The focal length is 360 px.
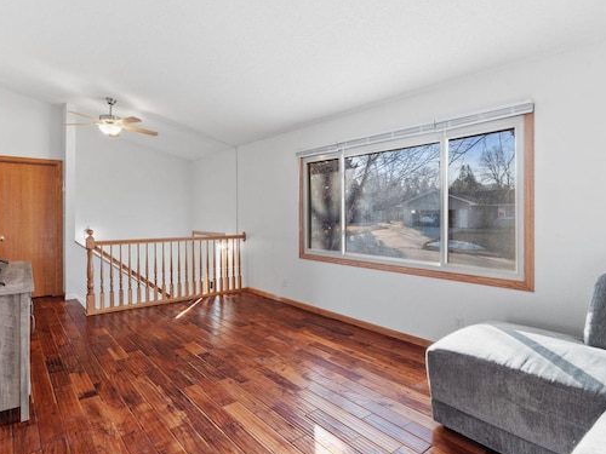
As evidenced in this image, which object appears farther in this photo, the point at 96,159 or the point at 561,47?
the point at 96,159

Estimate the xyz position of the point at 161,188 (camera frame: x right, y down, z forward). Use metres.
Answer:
(-2.85, -0.78, 7.15)

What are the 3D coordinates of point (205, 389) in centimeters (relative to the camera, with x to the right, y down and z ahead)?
(-67, 110, 248)

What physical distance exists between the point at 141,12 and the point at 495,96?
2741 mm

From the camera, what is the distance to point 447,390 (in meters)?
2.04

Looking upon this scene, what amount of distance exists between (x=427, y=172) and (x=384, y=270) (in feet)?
3.37

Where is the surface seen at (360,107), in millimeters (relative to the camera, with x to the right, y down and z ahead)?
(585, -1239, 3756)

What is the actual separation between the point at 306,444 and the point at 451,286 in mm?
1854

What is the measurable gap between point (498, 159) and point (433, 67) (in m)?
0.88

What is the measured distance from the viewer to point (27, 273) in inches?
99.6

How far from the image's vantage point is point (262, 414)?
219 cm

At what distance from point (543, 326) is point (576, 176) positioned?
3.42ft

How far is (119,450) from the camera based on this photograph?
1.82 m

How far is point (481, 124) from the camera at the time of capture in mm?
2941

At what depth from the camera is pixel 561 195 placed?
2556 mm

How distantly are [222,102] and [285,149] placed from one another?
1.08m

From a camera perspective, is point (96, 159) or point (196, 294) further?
point (96, 159)

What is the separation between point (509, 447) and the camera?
6.03ft

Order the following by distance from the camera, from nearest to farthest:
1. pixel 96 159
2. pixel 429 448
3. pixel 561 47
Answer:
pixel 429 448 < pixel 561 47 < pixel 96 159

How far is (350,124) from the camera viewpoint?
3.95 m

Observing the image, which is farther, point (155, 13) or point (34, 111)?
point (34, 111)

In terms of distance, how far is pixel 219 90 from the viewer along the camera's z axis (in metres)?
3.78

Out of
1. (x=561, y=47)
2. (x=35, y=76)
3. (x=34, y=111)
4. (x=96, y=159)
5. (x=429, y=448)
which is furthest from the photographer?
(x=96, y=159)
